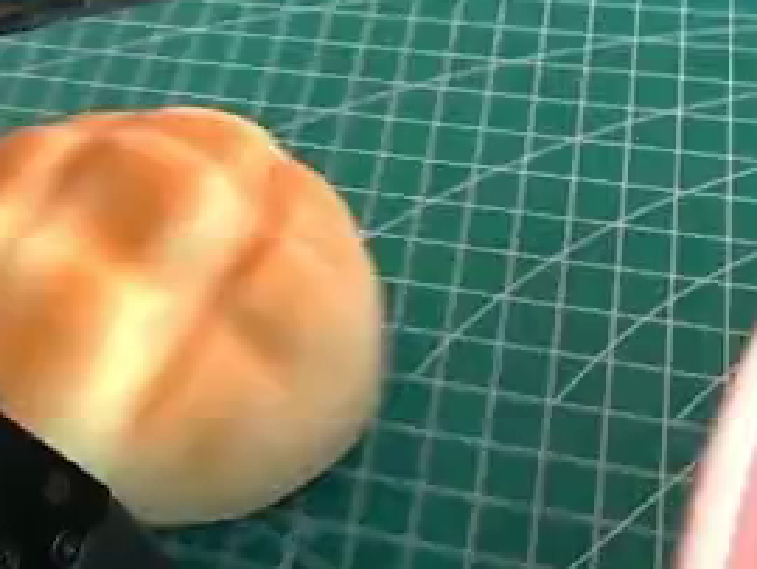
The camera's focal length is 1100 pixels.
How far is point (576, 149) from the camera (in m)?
0.220
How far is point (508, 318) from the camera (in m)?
0.201
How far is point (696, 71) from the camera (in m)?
0.227
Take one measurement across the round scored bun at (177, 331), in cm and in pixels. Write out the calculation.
Physical size ≈ 7.0 cm
Endpoints: (106, 112), (238, 517)
Apparent size = √((238 - 106)² + (517 - 112)²) = 426 px
